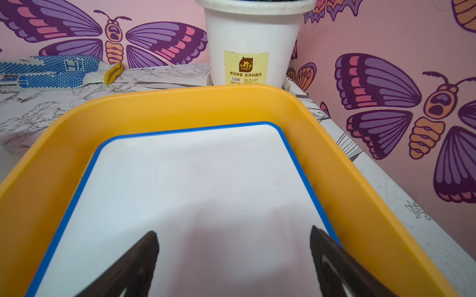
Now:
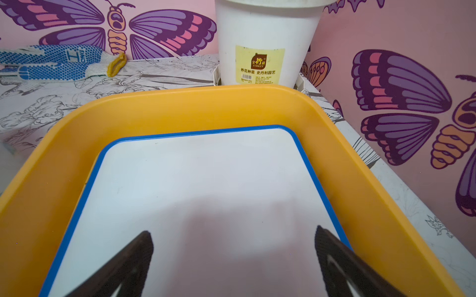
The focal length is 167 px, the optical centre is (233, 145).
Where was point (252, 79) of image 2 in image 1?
[240, 81]
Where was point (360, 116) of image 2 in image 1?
[345, 115]
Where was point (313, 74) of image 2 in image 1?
[301, 79]
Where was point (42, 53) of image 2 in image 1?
[42, 63]
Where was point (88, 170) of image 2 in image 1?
[84, 166]
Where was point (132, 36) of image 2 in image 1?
[128, 46]
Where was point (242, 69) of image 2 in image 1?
[231, 72]
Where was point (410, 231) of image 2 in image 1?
[378, 202]
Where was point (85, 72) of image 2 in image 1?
[82, 80]
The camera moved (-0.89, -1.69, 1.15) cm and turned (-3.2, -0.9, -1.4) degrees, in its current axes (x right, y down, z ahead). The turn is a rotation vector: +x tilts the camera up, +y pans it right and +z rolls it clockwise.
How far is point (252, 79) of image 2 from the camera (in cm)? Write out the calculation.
Same point in image 1: (240, 81)
Lens distortion: small
Corrected for the turn = (240, 81) rotated by (3.2, 0.9, 1.4) degrees = (245, 70)
Disparity in y = 70 − 79 = -9 px, too small to triangulate
Depth ≈ 23.9 cm
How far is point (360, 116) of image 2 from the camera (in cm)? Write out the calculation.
Same point in image 1: (345, 115)
Lens distortion: small
Corrected for the turn = (345, 115) rotated by (3.2, 0.9, 1.4) degrees = (351, 108)
Disparity in x = 351 − 360 = -9 px, too small to triangulate
Depth ≈ 30.5 cm
